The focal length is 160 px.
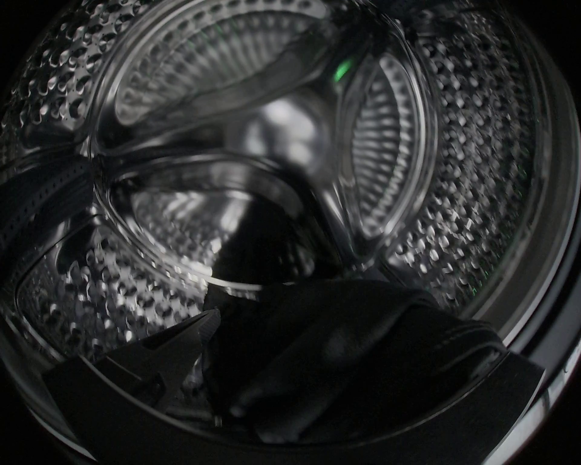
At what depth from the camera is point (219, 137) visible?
0.447ft

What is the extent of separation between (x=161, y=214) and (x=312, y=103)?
0.223m

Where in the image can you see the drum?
[472, 182]

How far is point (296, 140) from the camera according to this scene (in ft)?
0.506

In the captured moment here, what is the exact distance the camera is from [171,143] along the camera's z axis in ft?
0.429

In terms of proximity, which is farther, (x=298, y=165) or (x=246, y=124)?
(x=298, y=165)

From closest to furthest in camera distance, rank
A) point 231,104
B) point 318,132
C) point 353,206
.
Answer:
point 231,104 → point 318,132 → point 353,206

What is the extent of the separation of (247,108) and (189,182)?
0.104 meters

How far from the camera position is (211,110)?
0.121 meters

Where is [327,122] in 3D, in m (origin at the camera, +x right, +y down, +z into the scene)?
(0.042, -0.122, 0.151)

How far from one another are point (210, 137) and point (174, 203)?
91mm

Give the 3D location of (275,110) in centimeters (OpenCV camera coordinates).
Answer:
(-1.5, -12.3, 13.5)

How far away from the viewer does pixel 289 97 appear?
0.428 ft

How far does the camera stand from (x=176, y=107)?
11.4cm

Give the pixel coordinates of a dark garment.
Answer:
[351, 357]

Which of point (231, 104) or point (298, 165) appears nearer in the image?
point (231, 104)

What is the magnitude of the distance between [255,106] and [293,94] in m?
0.042

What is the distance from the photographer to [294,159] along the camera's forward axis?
0.166 m

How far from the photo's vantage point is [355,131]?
0.585 feet
